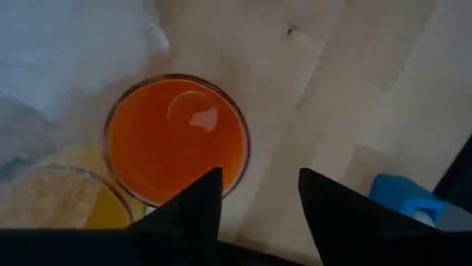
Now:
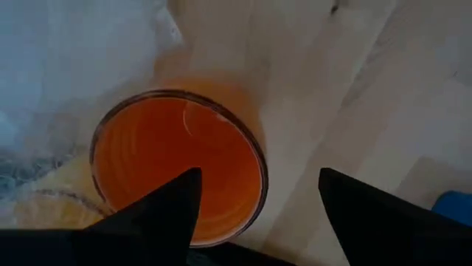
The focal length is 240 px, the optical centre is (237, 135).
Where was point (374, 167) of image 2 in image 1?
[325, 156]
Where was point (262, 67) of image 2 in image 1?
[235, 73]
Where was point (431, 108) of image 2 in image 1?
[362, 108]
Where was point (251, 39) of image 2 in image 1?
[226, 50]
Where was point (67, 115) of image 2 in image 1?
[49, 114]
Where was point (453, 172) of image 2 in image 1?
[381, 158]
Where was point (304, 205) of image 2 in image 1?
[271, 194]
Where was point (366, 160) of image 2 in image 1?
[319, 151]
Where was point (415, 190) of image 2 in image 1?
[357, 175]
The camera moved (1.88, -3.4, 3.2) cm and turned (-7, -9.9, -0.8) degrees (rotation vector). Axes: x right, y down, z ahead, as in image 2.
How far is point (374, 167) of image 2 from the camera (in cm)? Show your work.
In image 1: (325, 156)
Lens distortion: small
Without the rotation = (325, 156) rotated by (7, 9.9, 0.8) degrees = (375, 129)
Shift in y = 129 - 167 = -38 px
Pixels from centre = 129 - 135 = -6 px
Depth = (focal length * move down - pixels from centre * move ahead) / shift = (240 * (-3.4) - (-6) * 3.2) / (-38) = (-816 - (-19.2)) / (-38) = -796.8 / (-38) = 21.0 cm
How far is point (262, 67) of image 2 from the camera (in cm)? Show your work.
In image 1: (235, 73)
Lens distortion: small
Without the rotation = (235, 73) rotated by (7, 9.9, 0.8) degrees = (279, 40)
Shift in y = 40 - 67 = -27 px
Pixels from centre = 40 - 135 = -95 px
Depth = (focal length * move down - pixels from centre * move ahead) / shift = (240 * (-3.4) - (-95) * 3.2) / (-27) = (-816 - (-304)) / (-27) = -512 / (-27) = 19.0 cm
